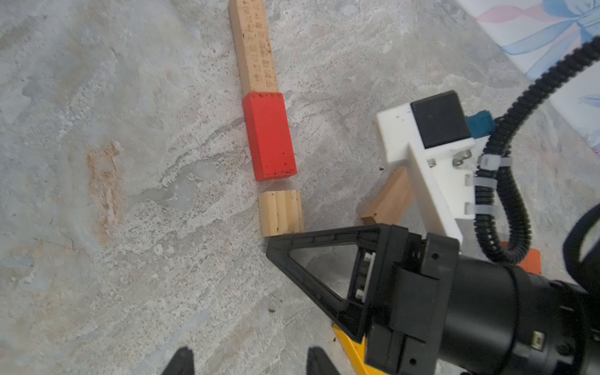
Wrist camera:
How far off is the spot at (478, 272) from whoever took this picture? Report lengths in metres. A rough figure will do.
0.17 metres
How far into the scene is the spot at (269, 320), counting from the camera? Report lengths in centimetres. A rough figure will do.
20 centimetres
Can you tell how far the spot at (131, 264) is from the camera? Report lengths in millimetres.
159 millimetres
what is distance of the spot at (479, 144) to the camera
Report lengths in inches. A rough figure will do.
8 inches
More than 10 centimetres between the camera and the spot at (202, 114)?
Yes
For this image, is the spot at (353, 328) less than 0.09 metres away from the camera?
No
